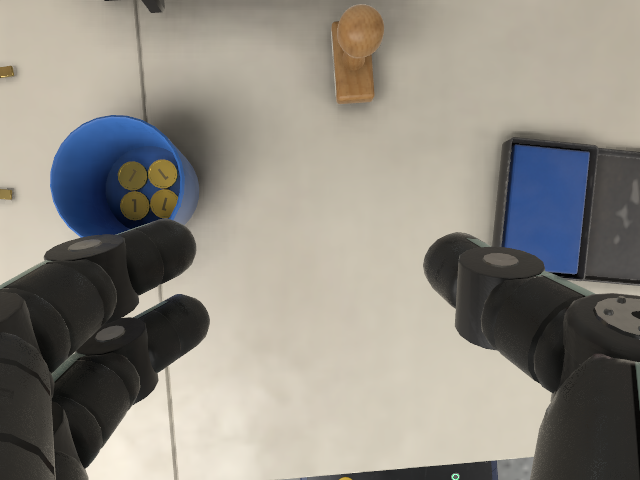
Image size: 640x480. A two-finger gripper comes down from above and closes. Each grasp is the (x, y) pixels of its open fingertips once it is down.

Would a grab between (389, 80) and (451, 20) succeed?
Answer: No

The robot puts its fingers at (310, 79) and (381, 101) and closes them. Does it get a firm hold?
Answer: No

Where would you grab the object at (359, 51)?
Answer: [[321, 34], [393, 53]]

